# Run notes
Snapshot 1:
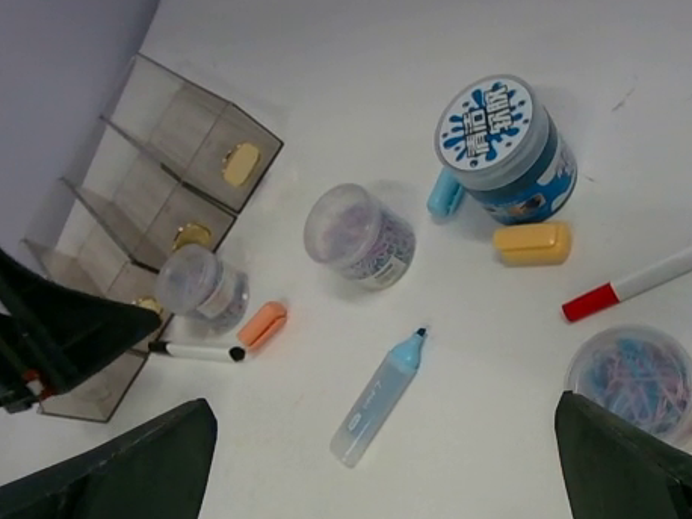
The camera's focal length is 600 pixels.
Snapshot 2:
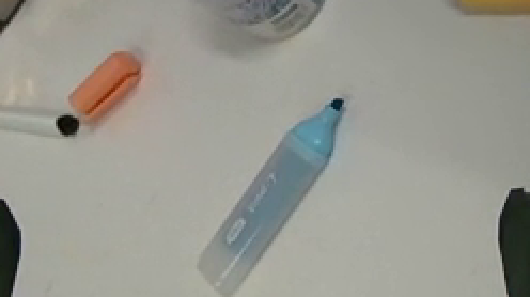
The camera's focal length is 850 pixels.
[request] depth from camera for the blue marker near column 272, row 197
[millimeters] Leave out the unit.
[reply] 383
